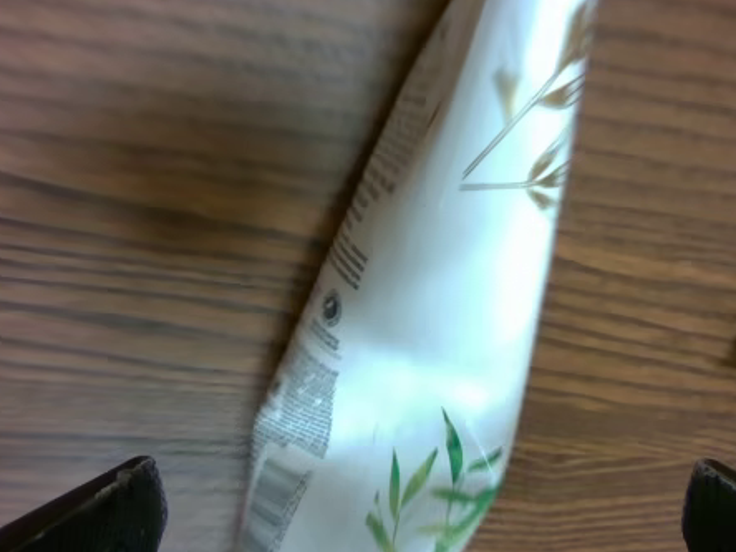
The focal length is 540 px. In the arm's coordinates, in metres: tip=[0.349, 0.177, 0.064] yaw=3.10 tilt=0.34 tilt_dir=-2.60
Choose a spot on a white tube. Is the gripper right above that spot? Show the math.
White tube: pixel (387, 420)
Going straight down, the gripper lands at: (384, 415)
Offset right in the image ~ 0.001 m
Offset up in the image ~ -0.002 m
Image right, in the arm's axes = (cos(yaw), sin(yaw)) = (cos(3.10), sin(3.10)) = (-0.999, 0.042)
Image up, in the arm's axes = (-sin(yaw), cos(yaw)) = (-0.042, -0.999)
Move = offset right * image right + offset up * image up = 0.001 * (-0.999, 0.042) + (-0.002) * (-0.042, -0.999) = (-0.001, 0.002) m
Goal = tip + move = (0.349, 0.177) + (-0.001, 0.002) = (0.348, 0.179) m
Distance to move = sqrt((-0.001)**2 + 0.002**2) = 0.002 m
Lined up (within 0.02 m)? 0.002 < 0.02, so yes
